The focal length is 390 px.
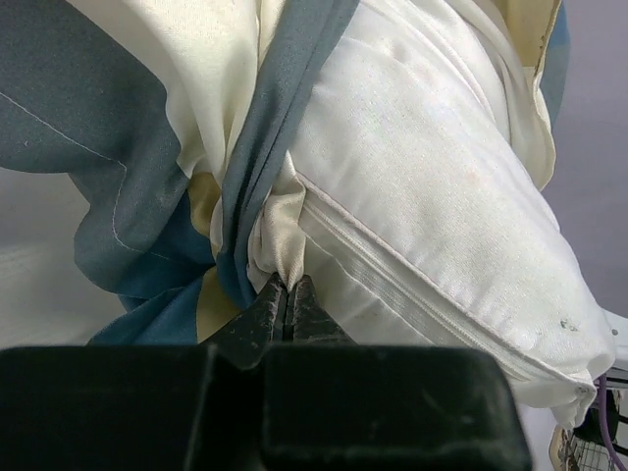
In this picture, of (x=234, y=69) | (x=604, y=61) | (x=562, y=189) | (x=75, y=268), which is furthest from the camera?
(x=562, y=189)

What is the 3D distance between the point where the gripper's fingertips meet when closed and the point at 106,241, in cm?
7.5

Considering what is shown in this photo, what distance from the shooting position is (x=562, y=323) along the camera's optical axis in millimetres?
157

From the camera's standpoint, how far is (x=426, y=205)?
0.146m

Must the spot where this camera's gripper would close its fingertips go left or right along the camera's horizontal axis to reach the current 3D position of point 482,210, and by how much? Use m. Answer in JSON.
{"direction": "right", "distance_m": 0.075}

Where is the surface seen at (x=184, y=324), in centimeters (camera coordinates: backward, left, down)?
(-15.5, 4.9, 3.4)

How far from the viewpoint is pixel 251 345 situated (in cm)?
8.1

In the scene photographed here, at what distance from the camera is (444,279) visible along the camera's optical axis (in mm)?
143

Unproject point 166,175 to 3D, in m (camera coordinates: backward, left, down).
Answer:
(-0.141, 0.051, -0.024)

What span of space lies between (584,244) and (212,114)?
72.2 cm

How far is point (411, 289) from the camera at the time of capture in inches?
5.65

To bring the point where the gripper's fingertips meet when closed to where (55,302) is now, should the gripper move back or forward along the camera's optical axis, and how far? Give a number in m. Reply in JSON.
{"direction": "forward", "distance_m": 0.082}

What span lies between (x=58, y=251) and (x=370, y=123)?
0.670 feet

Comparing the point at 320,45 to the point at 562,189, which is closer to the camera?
the point at 320,45

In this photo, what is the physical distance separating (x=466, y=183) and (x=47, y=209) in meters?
0.236

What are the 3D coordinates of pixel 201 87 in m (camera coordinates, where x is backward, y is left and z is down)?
(-0.116, 0.032, -0.046)

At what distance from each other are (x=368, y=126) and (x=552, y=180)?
628 millimetres

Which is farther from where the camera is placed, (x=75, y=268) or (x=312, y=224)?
(x=75, y=268)

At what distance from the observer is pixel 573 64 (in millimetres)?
561

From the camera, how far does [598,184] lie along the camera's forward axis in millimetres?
598

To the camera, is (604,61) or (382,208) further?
(604,61)

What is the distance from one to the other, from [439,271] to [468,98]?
8.7cm

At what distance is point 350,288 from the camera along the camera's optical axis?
14.5cm

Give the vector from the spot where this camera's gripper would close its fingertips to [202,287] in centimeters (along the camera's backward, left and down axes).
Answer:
(-1.2, 3.8, 0.3)

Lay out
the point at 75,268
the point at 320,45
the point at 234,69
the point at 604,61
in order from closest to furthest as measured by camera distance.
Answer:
the point at 234,69 < the point at 320,45 < the point at 75,268 < the point at 604,61

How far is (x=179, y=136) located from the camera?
0.134 m

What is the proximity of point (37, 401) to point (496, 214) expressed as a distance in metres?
0.158
